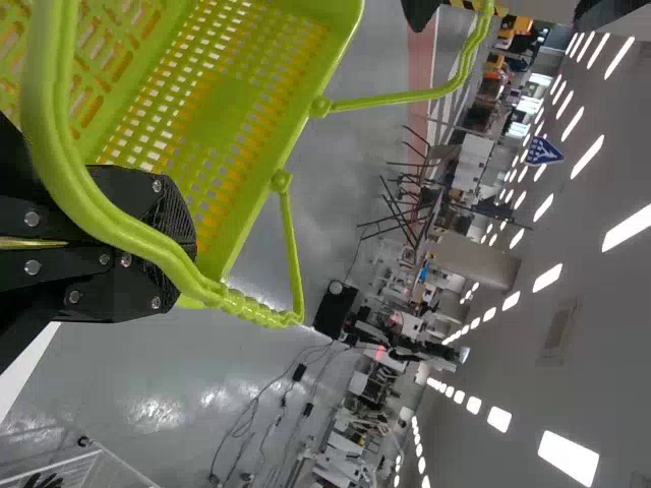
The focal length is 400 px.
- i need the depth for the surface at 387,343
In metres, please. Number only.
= 4.277
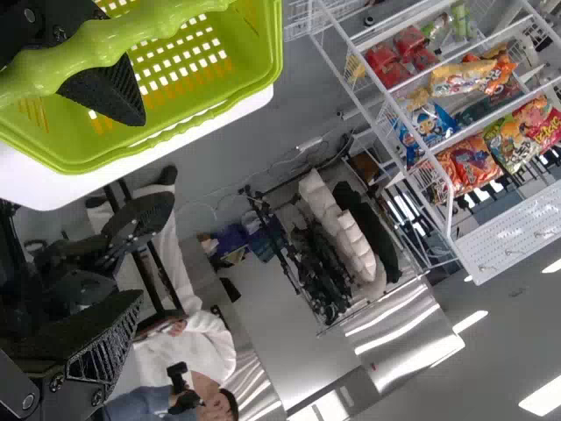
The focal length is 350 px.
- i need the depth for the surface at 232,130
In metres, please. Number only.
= 2.348
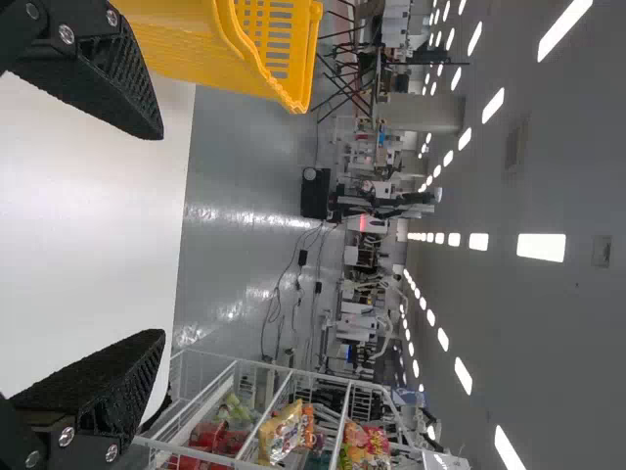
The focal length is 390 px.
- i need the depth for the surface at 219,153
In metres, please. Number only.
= 2.354
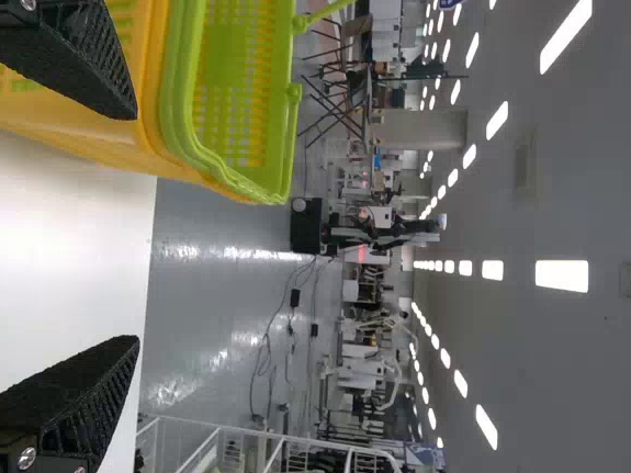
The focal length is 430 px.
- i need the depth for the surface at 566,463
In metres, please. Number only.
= 3.957
